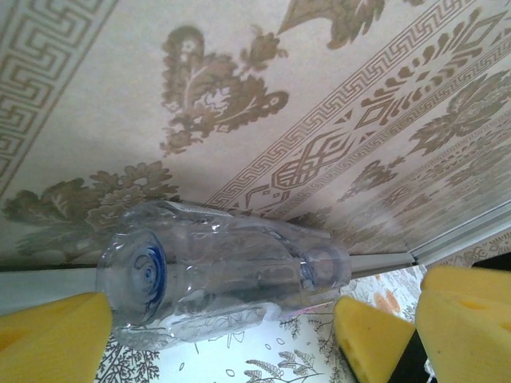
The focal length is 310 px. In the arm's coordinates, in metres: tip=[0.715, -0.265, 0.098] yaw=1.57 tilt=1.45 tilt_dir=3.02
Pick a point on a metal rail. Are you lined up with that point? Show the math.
Metal rail: at (383, 262)
Where the gripper would land, going straight down: (145, 378)
Gap right in the image ≈ 0.325 m
Gap up in the image ≈ 0.262 m
Image right, in the arm's axes = (cos(yaw), sin(yaw)) = (cos(1.57), sin(1.57)) = (0.001, 1.000)
Image up, in the arm's axes = (-sin(yaw), cos(yaw)) = (-1.000, 0.001)
Move = gap right × image right + gap up × image up = 0.325 × (0.001, 1.000) + 0.262 × (-1.000, 0.001) = (-0.262, 0.325) m
Goal = tip + move = (0.715, -0.265) + (-0.262, 0.325) = (0.453, 0.060) m
Length of the move = √((-0.262)² + 0.325²) = 0.417 m
Lined up (within 0.02 m)? 0.417 ≥ 0.02, so no
